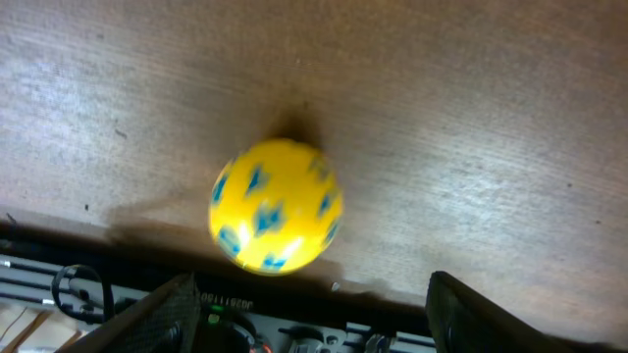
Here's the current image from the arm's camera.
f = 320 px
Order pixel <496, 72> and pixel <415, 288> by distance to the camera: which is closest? pixel <496, 72>
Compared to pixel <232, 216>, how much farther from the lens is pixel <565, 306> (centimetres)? 11.5
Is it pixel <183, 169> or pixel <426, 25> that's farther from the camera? pixel <183, 169>
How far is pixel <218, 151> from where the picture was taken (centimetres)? 18.1
